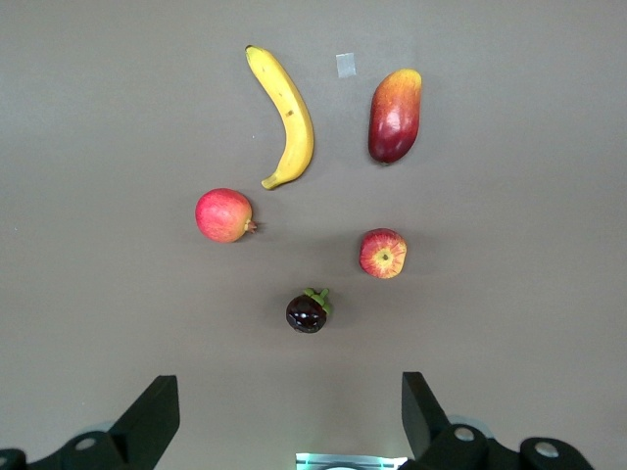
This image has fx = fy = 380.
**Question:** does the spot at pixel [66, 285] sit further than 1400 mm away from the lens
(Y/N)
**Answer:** N

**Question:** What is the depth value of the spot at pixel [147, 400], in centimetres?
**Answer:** Roughly 12.6 cm from the viewpoint.

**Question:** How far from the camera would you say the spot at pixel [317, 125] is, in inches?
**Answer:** That's 21.1 in.

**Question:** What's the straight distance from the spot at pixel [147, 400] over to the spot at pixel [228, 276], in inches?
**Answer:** Around 19.1 in, point to point.

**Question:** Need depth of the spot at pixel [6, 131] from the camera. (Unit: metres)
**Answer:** The depth is 0.574 m.

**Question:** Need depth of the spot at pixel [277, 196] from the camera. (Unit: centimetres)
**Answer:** 56.6 cm from the camera.

